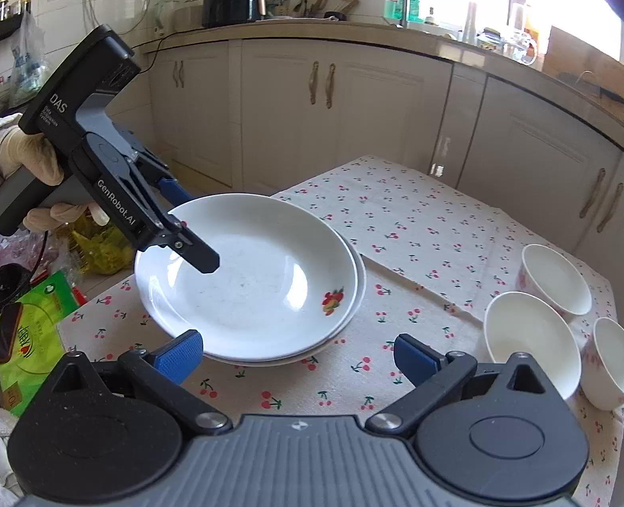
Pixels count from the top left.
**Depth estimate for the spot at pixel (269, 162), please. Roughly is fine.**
Roughly 1.11 m.

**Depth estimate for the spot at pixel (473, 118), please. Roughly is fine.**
Roughly 0.59 m.

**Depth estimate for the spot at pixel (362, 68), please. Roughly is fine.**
Roughly 0.70 m.

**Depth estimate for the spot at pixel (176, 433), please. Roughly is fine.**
Roughly 0.05 m.

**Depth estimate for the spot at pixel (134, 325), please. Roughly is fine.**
Roughly 0.23 m.

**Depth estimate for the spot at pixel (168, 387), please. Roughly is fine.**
Roughly 0.07 m.

